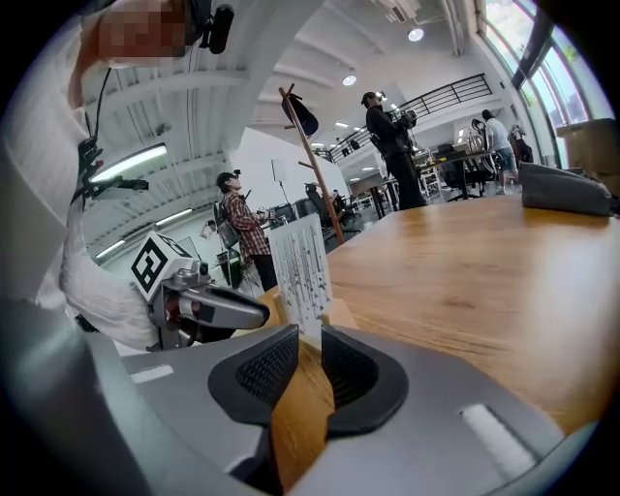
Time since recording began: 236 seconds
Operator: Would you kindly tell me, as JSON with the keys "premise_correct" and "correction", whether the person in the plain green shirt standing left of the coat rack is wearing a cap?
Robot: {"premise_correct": false, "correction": "The person standing left of the coat rack is wearing a reddish plaid shirt, not a plain green one, and does have a dark cap on."}
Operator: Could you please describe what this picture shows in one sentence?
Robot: A fisheye view from a gripper shows a white card with dark markings standing upright by a wooden table, with another gripper bearing a marker cube at the left and several people in a bright, open workspace behind.
Operator: What's the camera depth reading for the point at (410, 315)? Tell me briefly.
Robot: 14.5 cm from the camera.
Operator: So how far away from us is the point at (335, 271) in this picture? Tell me briefly.
Robot: About 34.2 cm from the camera.
Operator: What is the distance between the card stand @ (339, 314) and the point at (263, 140), measured point to point? Tell me briefly.
Robot: 411.2 cm or so.
Operator: Estimate the true distance between the point at (410, 315) and the point at (335, 271). Answer in a sentence.
Robot: It comes to 20.6 cm.
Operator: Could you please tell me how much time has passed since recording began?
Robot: 236 seconds
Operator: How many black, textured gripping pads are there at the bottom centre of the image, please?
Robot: Two pads
